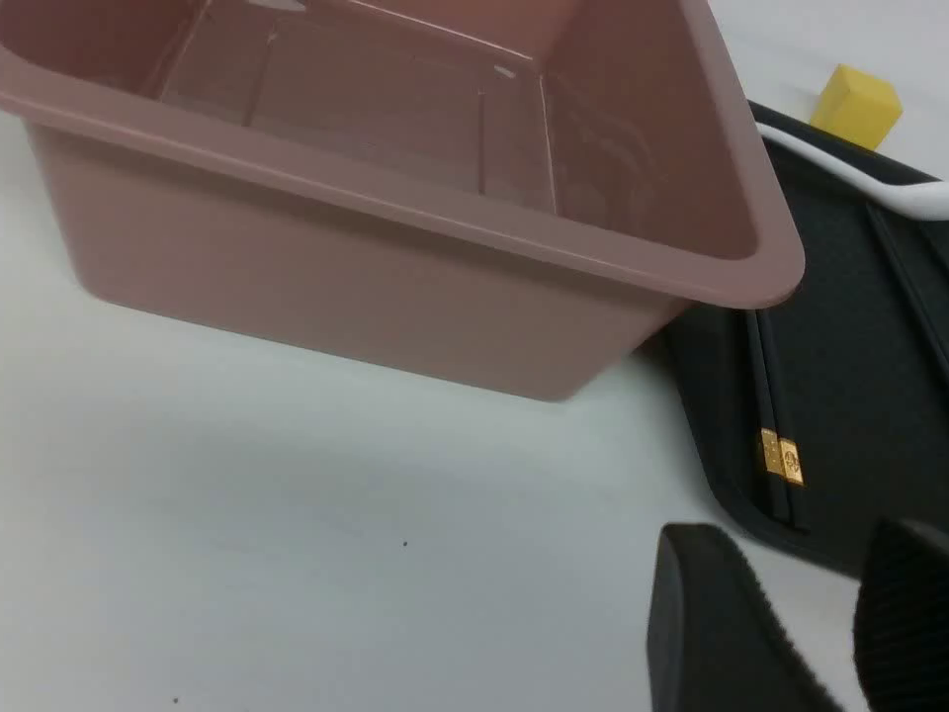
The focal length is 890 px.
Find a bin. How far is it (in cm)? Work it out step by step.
Pixel: (369, 278)
Edge pixels: (50, 200), (784, 200)
Size in the image = 784 − 50 = 734 px
True size ≈ 20.6 cm
Depth = focal length × true size / size in the image = 890 × 20.6 / 734 = 25.0 cm
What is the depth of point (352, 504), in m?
0.255
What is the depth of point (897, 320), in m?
0.409
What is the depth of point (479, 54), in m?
0.470
